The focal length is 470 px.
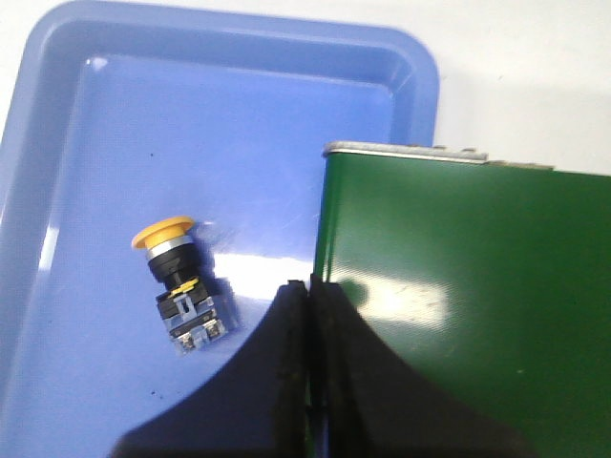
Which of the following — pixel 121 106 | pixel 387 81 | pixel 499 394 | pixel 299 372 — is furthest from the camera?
pixel 121 106

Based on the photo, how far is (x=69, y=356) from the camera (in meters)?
0.290

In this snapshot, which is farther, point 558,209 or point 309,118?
point 309,118

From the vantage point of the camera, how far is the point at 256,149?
30.6 cm

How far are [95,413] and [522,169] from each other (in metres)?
0.278

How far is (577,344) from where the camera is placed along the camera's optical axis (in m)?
0.213

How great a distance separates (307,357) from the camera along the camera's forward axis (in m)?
0.112

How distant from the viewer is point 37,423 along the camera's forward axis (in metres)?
0.284

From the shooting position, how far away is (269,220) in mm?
299

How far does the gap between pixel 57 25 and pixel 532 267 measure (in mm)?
310

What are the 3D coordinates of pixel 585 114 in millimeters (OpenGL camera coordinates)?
(173, 58, -293)

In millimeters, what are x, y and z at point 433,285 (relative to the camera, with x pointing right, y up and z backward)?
(61, -37, -223)

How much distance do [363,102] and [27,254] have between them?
0.234 meters

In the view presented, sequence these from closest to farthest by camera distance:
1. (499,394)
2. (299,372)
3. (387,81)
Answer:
(299,372) → (499,394) → (387,81)

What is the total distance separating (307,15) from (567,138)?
0.184m

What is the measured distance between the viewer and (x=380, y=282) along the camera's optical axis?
225 millimetres

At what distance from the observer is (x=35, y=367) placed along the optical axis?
0.289 metres

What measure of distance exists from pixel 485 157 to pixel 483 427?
18.9cm

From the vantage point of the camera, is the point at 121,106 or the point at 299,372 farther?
the point at 121,106

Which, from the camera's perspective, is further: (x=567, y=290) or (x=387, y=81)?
(x=387, y=81)

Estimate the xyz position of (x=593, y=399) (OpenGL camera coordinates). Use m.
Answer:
(0.127, -0.085, -0.209)

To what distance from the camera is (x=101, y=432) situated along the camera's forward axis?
282 mm

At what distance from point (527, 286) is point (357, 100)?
15.3 centimetres
